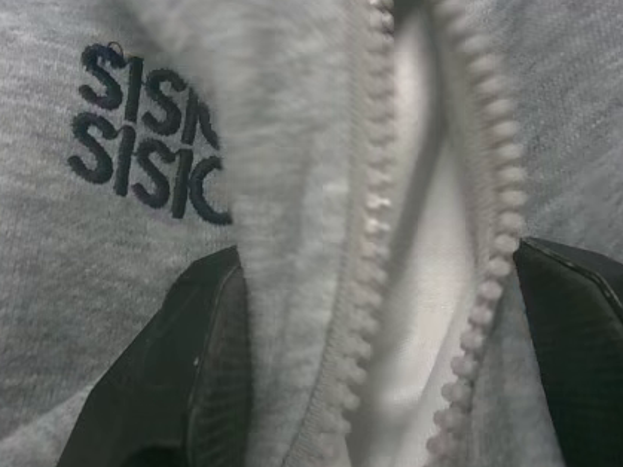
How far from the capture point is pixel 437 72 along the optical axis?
94 millimetres

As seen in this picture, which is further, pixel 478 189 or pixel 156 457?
pixel 478 189

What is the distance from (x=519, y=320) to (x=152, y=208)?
6.1 cm

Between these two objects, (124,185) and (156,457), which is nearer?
(156,457)

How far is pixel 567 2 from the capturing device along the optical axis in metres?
0.095

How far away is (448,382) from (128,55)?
0.077 m

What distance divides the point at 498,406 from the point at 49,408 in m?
0.066

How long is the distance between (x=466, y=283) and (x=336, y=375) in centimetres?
2.7

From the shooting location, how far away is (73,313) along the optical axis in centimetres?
9.0

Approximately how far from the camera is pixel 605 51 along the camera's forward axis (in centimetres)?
9.3

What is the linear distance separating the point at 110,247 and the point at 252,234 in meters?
0.025

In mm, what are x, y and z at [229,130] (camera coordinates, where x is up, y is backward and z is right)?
(15, -87, -12)

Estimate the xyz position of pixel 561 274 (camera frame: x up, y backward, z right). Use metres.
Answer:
(-0.006, -0.080, 0.035)

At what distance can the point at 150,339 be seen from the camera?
0.072 metres

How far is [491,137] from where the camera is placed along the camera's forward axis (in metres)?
0.092

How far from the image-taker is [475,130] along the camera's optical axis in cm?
9.2

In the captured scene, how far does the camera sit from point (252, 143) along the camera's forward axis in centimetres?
8.6

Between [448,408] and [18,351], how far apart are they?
64 millimetres

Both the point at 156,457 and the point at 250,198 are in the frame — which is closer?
the point at 156,457

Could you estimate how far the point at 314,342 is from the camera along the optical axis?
0.082m

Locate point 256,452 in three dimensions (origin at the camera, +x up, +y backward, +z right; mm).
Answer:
(-31, -82, -8)
